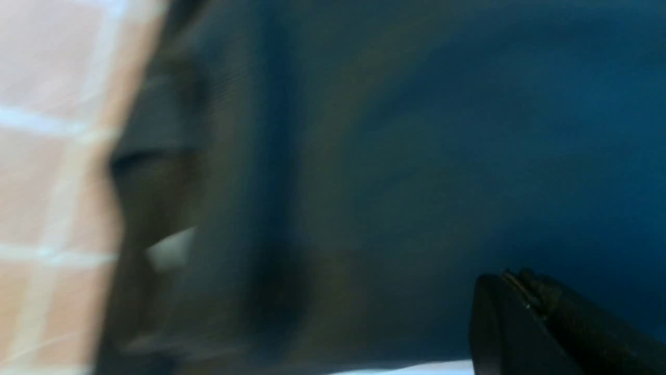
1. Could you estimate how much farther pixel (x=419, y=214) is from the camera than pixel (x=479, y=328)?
About 1.6 inches
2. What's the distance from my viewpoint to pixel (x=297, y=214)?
About 6.1 inches
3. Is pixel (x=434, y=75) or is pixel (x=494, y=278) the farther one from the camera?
Pixel (x=434, y=75)
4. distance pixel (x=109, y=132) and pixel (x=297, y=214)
About 2.6 inches
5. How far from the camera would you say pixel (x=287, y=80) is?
About 6.0 inches
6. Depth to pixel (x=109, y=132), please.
About 6.0 inches
